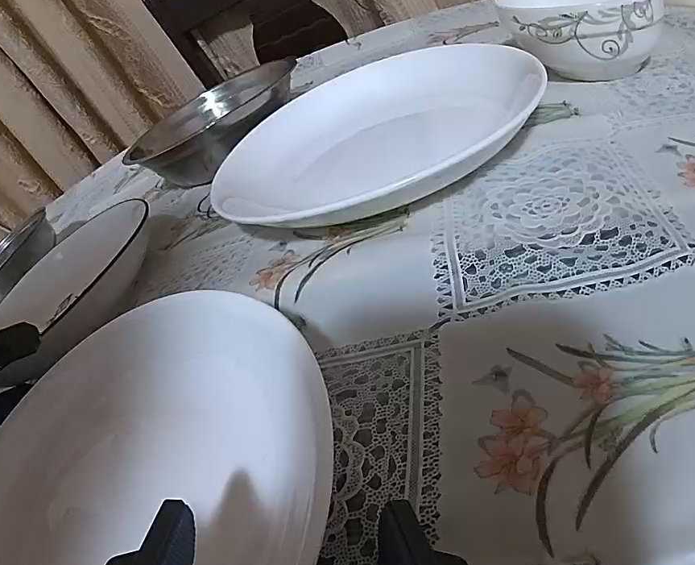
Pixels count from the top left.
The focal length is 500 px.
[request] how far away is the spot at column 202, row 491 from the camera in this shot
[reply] Around 14.4 cm
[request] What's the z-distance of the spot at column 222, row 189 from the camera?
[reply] Around 28.4 cm
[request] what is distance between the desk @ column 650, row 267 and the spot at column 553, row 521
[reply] Around 9.5 cm
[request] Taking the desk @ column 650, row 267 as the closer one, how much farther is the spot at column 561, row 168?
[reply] Around 6.0 cm
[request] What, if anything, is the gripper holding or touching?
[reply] The gripper does not appear to be holding anything.
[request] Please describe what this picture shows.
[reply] The picture shows several dishes, including white plates and bowls, on a table covered with a floral and lace-patterned cloth, with dark gripper fingers at the lower edge and curtains in the background.
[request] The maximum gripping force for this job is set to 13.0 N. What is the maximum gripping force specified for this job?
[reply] 13.0 N
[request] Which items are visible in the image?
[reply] Visible items include white plates, a white bowl with a decorative pattern, a dark-rimmed white dish, metal bowls, a patterned tablecloth, and curtains.
